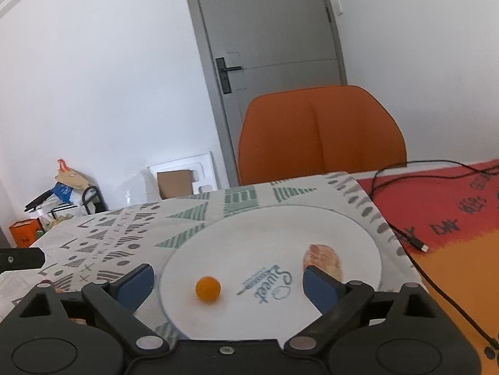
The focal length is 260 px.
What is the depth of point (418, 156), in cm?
85.2
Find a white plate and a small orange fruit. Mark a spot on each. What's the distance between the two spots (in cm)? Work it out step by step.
White plate: pixel (335, 226), depth ≈ 26.5 cm
Small orange fruit: pixel (207, 288), depth ≈ 23.3 cm
Gap across the image ≈ 14.5 cm
Depth gap = 26.5 − 23.3 = 3.2 cm
Straight-line distance = √(gap across the image² + depth gap²) = √(14.5² + 3.2²) = 14.8 cm
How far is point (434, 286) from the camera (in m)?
0.182
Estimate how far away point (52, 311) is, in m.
0.063
